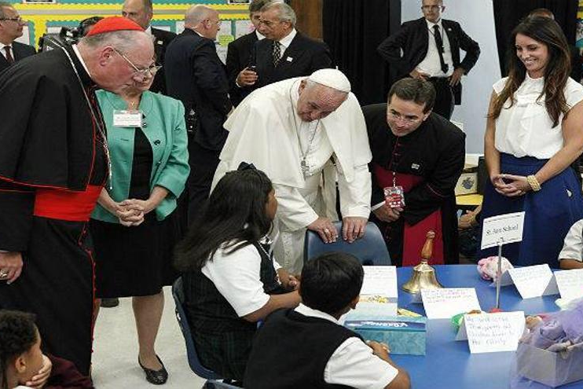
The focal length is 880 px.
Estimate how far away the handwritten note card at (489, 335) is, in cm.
289.5
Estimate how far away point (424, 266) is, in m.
3.484
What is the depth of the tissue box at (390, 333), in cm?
281.4
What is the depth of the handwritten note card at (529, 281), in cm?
348.2
